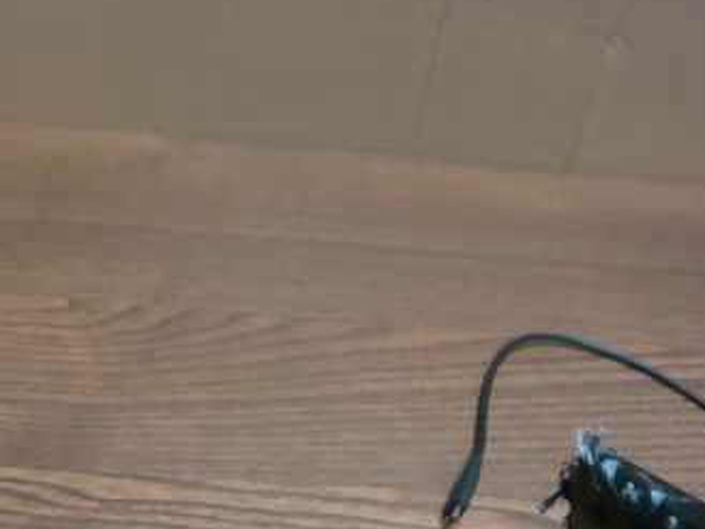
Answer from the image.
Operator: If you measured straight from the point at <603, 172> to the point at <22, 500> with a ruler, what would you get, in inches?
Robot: 22.4 inches
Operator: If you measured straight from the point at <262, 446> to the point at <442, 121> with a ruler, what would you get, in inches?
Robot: 15.5 inches
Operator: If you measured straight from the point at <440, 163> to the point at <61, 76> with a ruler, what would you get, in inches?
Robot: 13.3 inches
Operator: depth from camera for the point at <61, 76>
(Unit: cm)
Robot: 56.0 centimetres
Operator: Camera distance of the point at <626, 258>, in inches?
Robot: 21.1 inches
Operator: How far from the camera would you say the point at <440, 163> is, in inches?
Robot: 24.8 inches
